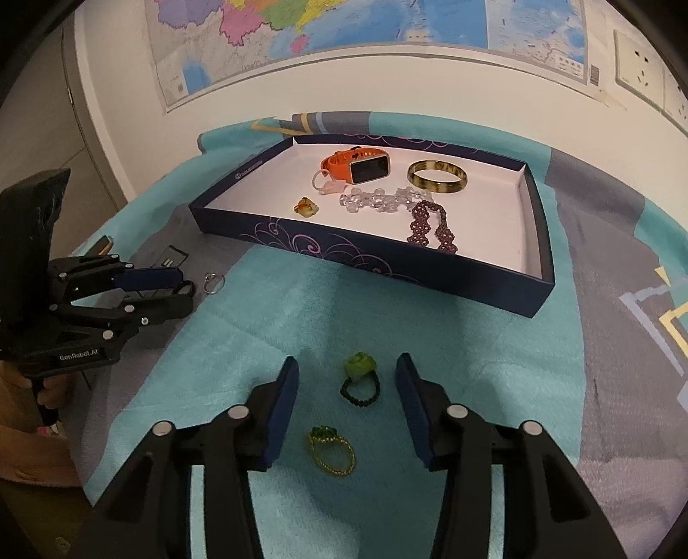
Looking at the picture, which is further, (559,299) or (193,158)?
(193,158)

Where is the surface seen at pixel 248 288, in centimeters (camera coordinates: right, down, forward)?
(-6.8, -0.6, 17.6)

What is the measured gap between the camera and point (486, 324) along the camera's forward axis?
0.134 metres

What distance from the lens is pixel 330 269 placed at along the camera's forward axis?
176 mm

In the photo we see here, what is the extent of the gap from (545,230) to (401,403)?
14.8cm

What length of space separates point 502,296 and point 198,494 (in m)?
0.197

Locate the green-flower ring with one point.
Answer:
(360,379)

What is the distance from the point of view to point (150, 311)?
13.5cm

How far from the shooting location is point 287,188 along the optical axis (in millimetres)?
257

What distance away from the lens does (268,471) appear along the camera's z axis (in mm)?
99

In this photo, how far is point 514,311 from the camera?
13.4 centimetres

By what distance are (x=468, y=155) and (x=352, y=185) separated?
13.2 cm

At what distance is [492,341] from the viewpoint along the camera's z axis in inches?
5.01

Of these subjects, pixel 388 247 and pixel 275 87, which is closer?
pixel 388 247

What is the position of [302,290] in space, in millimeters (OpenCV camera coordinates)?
(-27, -5, 168)

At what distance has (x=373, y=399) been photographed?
117mm

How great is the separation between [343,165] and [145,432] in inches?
10.70

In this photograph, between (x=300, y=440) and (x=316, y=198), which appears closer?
(x=300, y=440)
